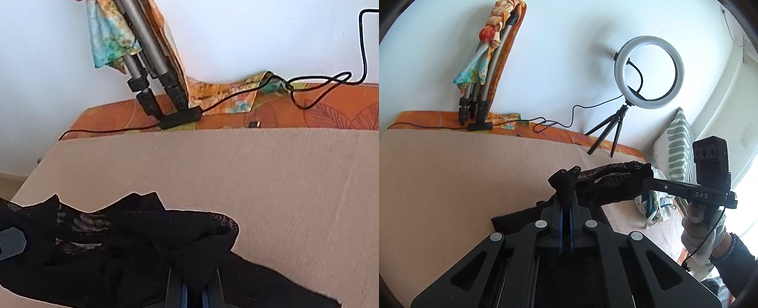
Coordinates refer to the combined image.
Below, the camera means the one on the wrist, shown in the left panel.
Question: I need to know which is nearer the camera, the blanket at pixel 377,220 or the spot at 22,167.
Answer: the blanket at pixel 377,220

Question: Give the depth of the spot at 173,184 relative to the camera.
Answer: 38.9 cm

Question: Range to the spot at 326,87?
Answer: 39.7 cm

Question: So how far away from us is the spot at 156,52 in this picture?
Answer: 43.1 cm

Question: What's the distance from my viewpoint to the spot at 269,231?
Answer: 28.7 cm

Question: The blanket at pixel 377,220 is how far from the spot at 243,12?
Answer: 28.3 cm

